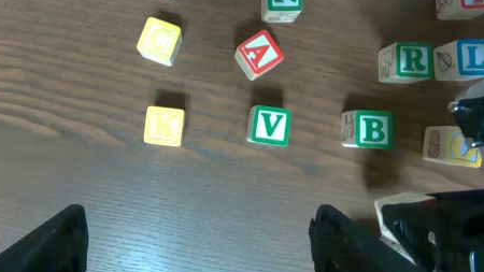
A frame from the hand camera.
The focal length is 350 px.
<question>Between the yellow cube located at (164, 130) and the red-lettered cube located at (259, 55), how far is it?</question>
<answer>0.100 meters</answer>
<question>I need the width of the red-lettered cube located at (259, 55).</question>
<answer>0.034 meters</answer>
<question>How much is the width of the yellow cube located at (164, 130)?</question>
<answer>0.031 meters</answer>
